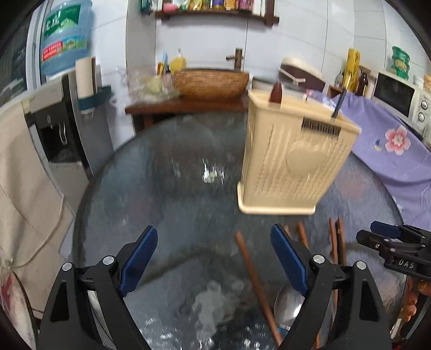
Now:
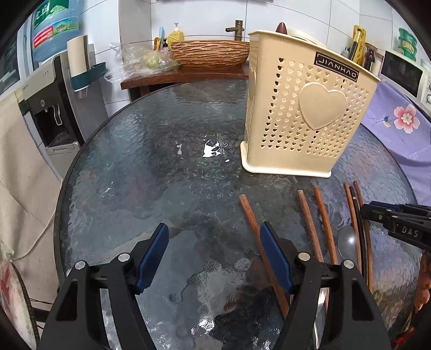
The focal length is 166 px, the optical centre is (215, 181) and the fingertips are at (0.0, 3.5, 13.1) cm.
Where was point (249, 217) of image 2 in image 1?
[243, 251]
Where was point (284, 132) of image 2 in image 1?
[273, 180]
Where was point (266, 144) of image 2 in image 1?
[259, 189]
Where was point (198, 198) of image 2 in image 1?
[200, 229]
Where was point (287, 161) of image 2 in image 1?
[276, 201]
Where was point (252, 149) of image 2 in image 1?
[247, 192]
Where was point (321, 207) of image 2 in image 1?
[304, 241]
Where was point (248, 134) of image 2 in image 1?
[244, 179]
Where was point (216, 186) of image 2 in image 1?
[215, 218]
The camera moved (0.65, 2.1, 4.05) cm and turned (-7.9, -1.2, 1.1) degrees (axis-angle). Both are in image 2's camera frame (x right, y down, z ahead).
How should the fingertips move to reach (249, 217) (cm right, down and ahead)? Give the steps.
Match in image 1: (243, 251)
Lens distortion: small
With the camera's turn undone = (243, 251) rotated by (7.9, 1.2, -1.1) degrees = (246, 225)
Shift in y = 225 - 217 = 8 px, too small to triangulate
Depth: about 15.4 cm
Right of the camera: about 3.3 cm
Down from the camera: about 3.5 cm
Offset = (right, down, depth) - fingertips = (3.3, 3.5, 15.4) - (0.0, 3.5, 13.1) = (3.3, 0.0, 2.3) cm
Between the fingers? no
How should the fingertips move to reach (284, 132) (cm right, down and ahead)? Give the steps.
Match in image 1: (273, 180)
Lens distortion: too large to triangulate
Depth: about 15.2 cm
Right of the camera: about 7.0 cm
Down from the camera: about -5.0 cm
Offset = (right, down, depth) - fingertips = (7.0, -5.0, 15.2) - (0.0, 3.5, 13.1) = (7.0, -8.5, 2.1) cm
Between the fingers? no
